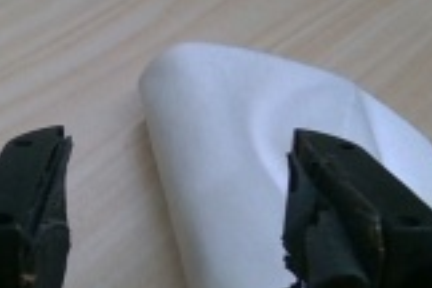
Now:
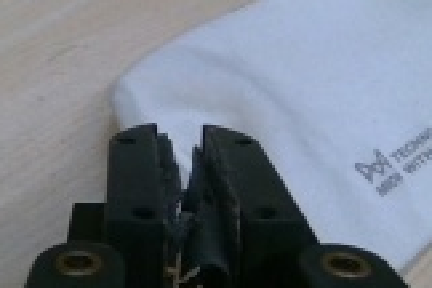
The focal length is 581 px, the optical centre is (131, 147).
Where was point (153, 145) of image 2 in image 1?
on the gripper
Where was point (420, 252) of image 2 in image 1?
out of view
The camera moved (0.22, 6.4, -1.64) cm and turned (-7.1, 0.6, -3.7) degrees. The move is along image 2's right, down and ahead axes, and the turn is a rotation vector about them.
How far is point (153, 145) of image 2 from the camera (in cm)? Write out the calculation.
In image 1: it moves with the camera, so can't triangulate
Depth: about 9.4 cm
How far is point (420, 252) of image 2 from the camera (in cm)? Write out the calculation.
In image 1: out of view, so can't triangulate
Depth: about 14.7 cm
